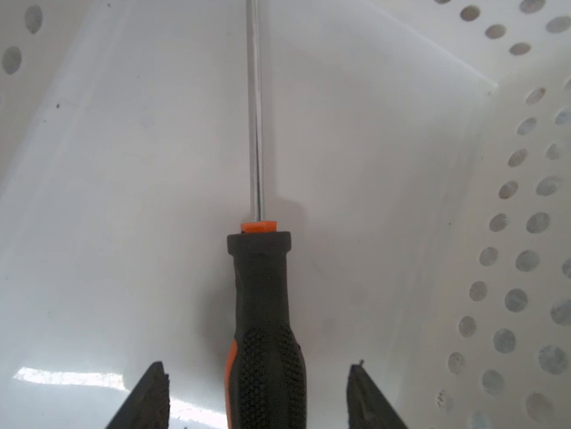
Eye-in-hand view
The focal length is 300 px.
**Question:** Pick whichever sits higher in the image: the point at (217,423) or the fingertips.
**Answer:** the fingertips

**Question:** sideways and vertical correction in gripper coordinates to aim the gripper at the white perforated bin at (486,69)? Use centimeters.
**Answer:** 10.5 cm right, 7.7 cm up

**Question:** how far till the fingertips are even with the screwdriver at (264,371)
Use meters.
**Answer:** 0.008 m

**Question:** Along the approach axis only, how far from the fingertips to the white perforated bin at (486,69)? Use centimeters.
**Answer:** 9.2 cm

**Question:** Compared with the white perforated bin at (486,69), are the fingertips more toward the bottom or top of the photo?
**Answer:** bottom

